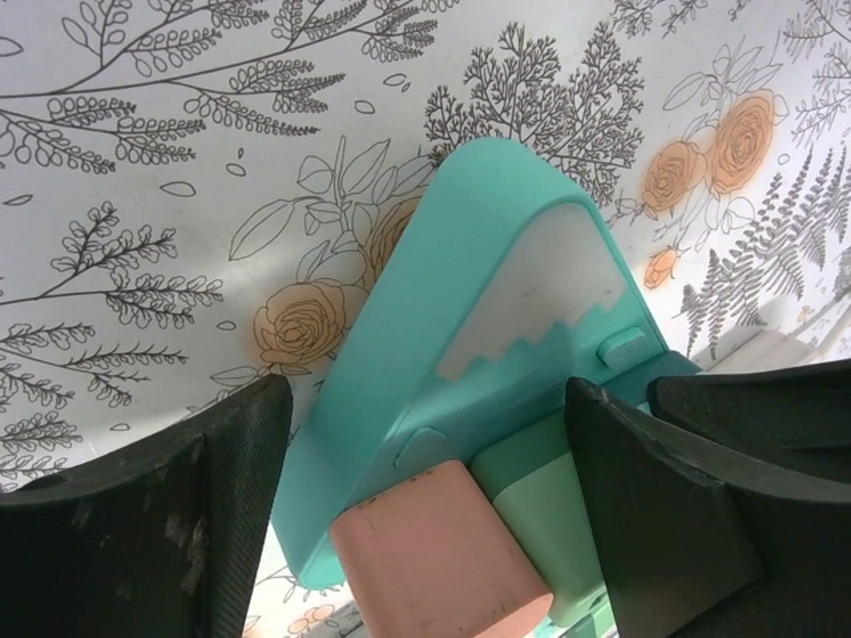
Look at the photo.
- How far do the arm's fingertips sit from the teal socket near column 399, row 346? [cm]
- 2.9cm
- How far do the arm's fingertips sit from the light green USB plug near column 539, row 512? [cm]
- 4.5cm
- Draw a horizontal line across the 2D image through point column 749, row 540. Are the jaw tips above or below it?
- above
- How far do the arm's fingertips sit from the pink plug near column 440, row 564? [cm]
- 4.8cm
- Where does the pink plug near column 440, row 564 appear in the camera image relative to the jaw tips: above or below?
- below
